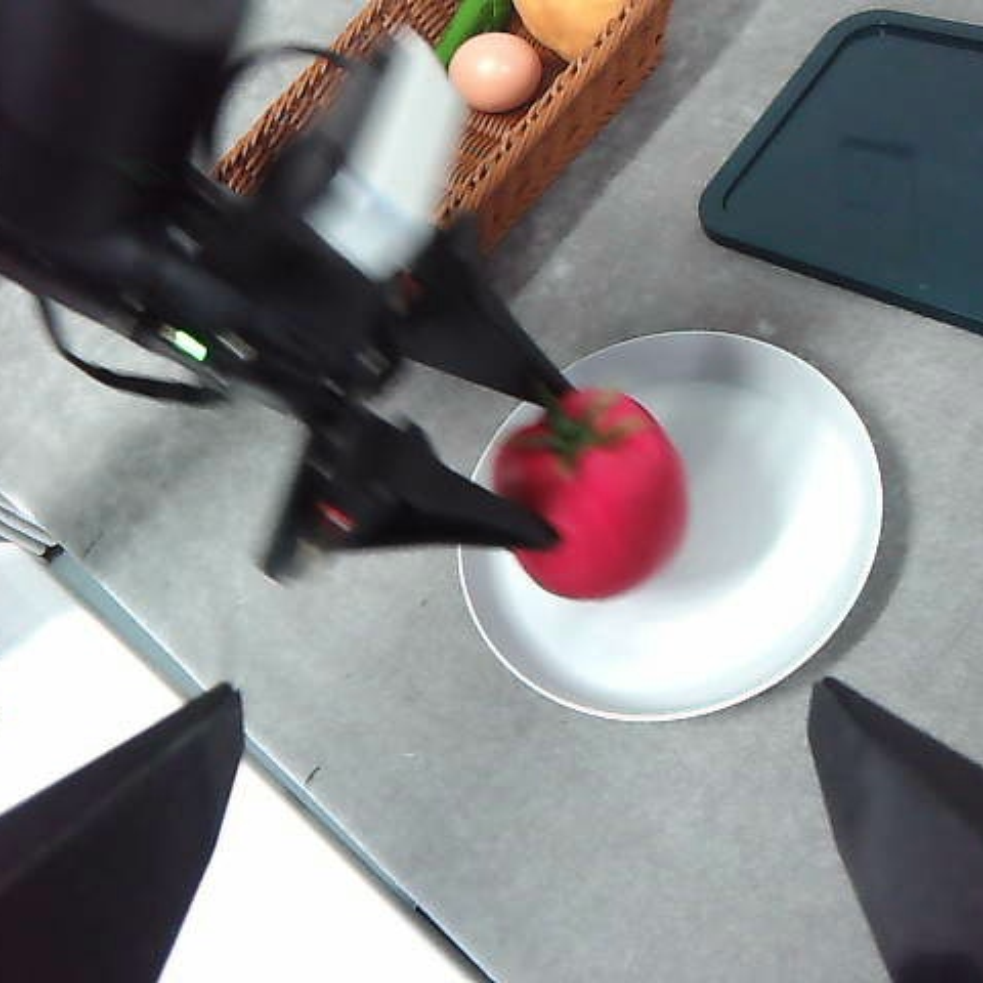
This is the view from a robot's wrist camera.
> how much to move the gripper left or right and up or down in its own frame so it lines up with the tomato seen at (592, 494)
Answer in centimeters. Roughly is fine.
Right by 2 cm; down by 4 cm
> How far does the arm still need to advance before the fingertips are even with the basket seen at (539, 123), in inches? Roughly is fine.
16 in
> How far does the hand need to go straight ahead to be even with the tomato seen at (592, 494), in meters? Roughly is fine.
0.19 m
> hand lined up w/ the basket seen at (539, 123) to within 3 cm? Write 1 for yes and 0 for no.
0
